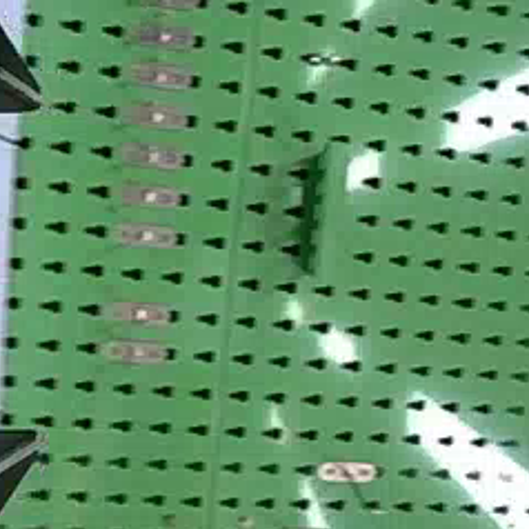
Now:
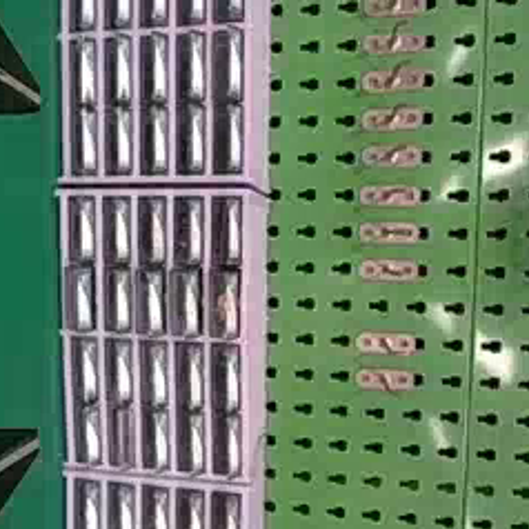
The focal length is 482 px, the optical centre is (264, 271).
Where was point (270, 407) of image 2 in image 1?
[7, 381]
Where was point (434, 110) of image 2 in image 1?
[202, 74]
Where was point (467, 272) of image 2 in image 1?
[226, 244]
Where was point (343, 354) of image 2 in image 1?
[92, 324]
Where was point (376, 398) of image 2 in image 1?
[126, 373]
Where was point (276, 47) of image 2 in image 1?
out of view
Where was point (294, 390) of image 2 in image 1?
[36, 362]
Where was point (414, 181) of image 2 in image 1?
[176, 144]
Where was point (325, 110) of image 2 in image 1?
[87, 56]
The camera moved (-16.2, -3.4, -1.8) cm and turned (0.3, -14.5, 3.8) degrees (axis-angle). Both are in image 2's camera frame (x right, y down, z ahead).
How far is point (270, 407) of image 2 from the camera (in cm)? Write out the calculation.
In image 1: (7, 381)
Lens distortion: small
With the camera's turn undone = (7, 381) rotated by (-0.3, 14.5, -3.8) degrees = (154, 385)
Shift in x = 154 - 270 = -116 px
Pixels from centre = 154 - 264 = -110 px
Depth = (focal length * move right - pixels from centre * move ahead) / shift = (482 * (-16.2) - (-110) * (-1.8)) / (-116) = (-7808.4 - 198) / (-116) = -8006.4 / (-116) = 69.0 cm
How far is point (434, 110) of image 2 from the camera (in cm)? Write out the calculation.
In image 1: (202, 74)
Lens distortion: small
With the camera's turn undone = (202, 74) rotated by (-0.3, 14.5, -3.8) degrees = (312, 78)
Shift in x = 312 - 434 = -122 px
Pixels from centre = 312 - 264 = 48 px
Depth = (focal length * move right - pixels from centre * move ahead) / shift = (482 * (-16.2) - 48 * (-1.8)) / (-122) = (-7808.4 - (-86.4)) / (-122) = -7722 / (-122) = 63.3 cm
